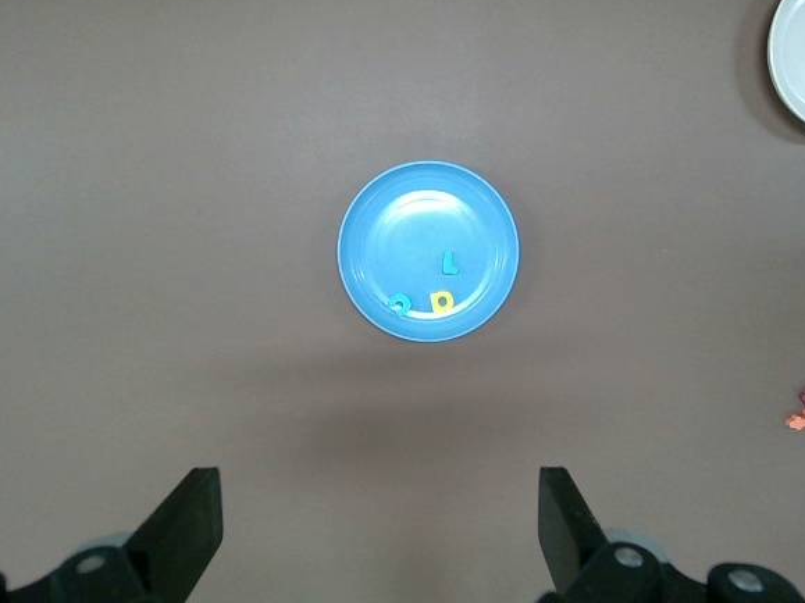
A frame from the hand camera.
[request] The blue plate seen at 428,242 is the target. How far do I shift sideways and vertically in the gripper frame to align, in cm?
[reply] It's 2.4cm right and 6.0cm up in the gripper's frame.
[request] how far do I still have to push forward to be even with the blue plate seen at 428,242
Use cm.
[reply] Roughly 44.4cm.
